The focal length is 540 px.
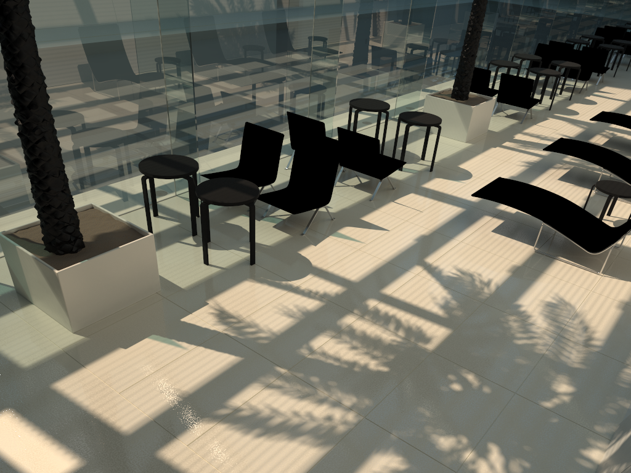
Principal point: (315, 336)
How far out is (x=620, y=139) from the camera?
10999mm

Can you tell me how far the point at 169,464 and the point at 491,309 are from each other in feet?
12.0

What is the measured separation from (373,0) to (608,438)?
8000 mm

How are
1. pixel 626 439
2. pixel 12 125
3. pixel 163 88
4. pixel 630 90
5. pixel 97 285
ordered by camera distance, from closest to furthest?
pixel 626 439
pixel 97 285
pixel 12 125
pixel 163 88
pixel 630 90

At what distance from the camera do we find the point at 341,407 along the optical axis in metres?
4.39

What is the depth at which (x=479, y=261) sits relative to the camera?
21.4 ft

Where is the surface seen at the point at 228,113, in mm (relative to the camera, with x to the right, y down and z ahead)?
(-1210, -3116, 7509)

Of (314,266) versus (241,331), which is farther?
(314,266)

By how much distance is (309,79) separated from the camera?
8.51 m

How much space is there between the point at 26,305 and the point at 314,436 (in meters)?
3.17

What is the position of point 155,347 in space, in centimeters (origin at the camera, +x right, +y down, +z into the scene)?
(-144, 10, 484)

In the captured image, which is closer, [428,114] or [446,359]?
[446,359]

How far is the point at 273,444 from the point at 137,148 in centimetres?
445

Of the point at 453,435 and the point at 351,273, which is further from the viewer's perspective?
the point at 351,273

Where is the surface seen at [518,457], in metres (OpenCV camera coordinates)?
(1.55, 0.93, 4.10)

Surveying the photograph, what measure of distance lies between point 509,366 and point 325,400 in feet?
5.93

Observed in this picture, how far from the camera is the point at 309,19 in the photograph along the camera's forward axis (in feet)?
26.1

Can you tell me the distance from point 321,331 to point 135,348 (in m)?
1.72

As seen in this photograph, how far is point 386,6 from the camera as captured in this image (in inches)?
365

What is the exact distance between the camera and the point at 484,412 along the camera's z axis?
4458mm

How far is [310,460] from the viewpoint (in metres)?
3.94

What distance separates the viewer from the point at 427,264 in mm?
6362

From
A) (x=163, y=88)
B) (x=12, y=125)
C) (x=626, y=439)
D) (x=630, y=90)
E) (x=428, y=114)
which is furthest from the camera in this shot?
(x=630, y=90)
